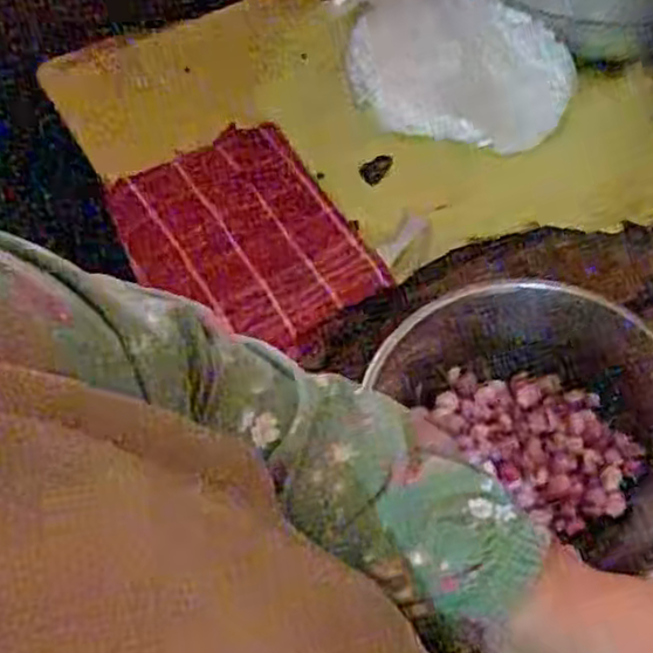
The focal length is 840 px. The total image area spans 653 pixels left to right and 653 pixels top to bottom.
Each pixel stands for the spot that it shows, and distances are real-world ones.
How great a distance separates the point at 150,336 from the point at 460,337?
337 millimetres

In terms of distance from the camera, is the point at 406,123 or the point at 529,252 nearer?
the point at 529,252

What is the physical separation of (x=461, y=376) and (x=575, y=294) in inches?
4.26

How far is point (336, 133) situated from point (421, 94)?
0.095 metres

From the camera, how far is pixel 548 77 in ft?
2.653

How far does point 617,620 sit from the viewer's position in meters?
0.348

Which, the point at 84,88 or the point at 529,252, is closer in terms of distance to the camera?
the point at 529,252

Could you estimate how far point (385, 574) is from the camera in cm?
35.8

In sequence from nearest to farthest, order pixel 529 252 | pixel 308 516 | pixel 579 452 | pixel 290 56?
pixel 308 516, pixel 579 452, pixel 529 252, pixel 290 56

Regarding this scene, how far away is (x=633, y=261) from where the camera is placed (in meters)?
0.715

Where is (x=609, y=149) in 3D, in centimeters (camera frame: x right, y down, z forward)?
(29.0, -18.2, 81.3)

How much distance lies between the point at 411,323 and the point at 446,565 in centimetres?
27.9

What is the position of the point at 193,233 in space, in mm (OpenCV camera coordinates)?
(-117, -87, 779)

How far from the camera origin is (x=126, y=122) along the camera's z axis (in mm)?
855

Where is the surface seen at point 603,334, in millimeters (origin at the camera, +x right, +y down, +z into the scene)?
(212, 6, 618)

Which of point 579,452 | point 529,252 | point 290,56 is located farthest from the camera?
point 290,56

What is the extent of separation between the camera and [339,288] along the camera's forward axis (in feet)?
2.412

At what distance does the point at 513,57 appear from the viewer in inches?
31.51

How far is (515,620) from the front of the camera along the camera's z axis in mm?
352

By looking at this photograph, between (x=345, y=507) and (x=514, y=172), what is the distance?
0.545 metres

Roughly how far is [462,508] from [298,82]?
0.555 meters

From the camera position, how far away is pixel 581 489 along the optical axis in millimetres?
596

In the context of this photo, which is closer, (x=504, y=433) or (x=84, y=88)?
(x=504, y=433)
